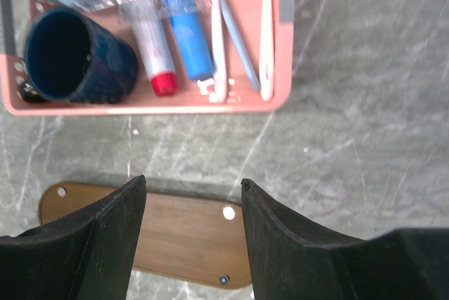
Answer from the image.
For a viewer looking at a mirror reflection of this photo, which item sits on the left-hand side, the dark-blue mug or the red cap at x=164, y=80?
the red cap

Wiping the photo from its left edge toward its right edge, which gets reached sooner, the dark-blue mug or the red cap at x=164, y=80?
the dark-blue mug

